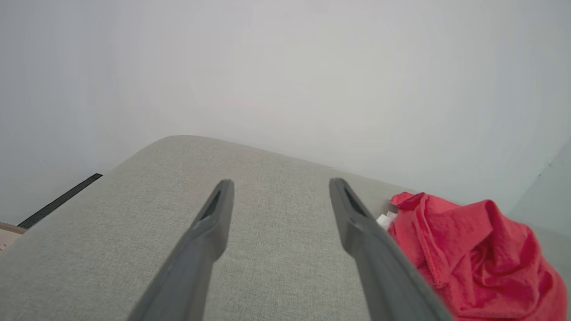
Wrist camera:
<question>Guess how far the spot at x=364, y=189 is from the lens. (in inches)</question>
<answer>Approximately 18.0in.</answer>
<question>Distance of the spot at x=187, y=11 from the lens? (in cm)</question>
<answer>Approximately 54.1cm.</answer>
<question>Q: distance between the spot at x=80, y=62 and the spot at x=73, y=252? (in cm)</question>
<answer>Approximately 61.6cm.</answer>
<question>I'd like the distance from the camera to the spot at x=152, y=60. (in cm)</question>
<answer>Approximately 59.6cm.</answer>
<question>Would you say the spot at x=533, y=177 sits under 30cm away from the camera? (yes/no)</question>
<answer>No.</answer>
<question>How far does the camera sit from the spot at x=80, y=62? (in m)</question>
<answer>Approximately 0.608m.</answer>
